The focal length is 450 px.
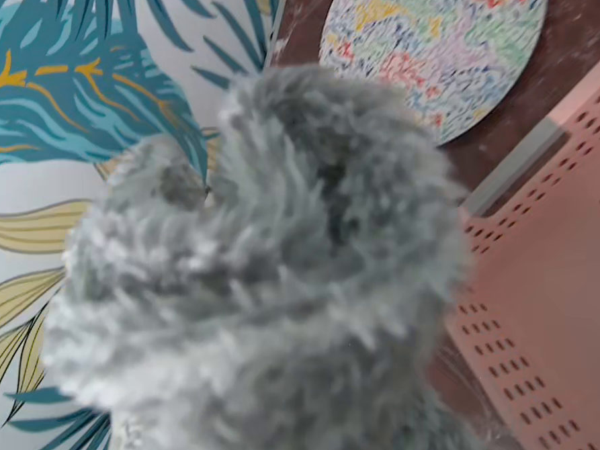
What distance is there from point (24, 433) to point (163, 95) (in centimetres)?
48.8

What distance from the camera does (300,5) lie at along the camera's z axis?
24.11 inches

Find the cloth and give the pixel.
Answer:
(261, 289)

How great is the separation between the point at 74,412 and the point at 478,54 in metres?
0.702

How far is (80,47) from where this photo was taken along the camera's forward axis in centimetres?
53.0

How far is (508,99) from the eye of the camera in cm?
41.7

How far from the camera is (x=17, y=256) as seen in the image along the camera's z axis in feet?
1.838

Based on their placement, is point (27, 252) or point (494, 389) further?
point (27, 252)

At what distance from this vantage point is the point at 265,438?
66 millimetres

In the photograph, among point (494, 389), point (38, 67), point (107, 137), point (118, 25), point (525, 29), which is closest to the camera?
point (494, 389)

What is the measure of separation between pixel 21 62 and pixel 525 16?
535 millimetres

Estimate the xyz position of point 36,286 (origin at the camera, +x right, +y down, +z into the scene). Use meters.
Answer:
(-0.355, 0.075, 0.588)

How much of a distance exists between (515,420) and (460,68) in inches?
11.19

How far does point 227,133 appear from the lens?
0.074 meters

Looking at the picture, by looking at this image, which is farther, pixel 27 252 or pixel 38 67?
pixel 27 252

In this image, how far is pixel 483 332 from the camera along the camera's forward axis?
1.221 ft

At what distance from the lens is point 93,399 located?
0.218 ft

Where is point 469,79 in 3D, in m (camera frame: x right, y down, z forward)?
(0.158, -0.131, 0.436)
